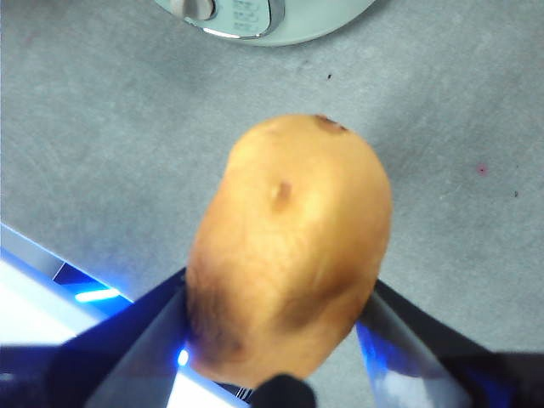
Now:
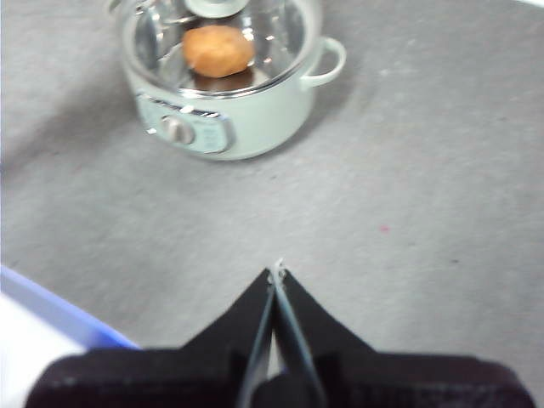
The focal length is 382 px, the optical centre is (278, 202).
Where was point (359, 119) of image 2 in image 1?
out of view
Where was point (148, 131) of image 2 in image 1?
out of view
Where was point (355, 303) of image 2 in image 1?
[428, 269]
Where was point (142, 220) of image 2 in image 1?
[137, 133]
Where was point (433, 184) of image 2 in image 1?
out of view
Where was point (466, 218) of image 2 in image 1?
out of view
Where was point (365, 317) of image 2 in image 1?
[438, 289]
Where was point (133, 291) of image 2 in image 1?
[132, 238]
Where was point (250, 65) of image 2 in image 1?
out of view
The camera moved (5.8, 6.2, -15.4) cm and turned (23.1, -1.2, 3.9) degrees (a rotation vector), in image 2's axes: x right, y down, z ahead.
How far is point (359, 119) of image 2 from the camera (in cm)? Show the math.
In image 1: out of view, so can't triangulate
Estimated depth ≈ 56.0 cm
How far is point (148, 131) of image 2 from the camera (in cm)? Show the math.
In image 1: out of view, so can't triangulate
Estimated depth ≈ 54.6 cm
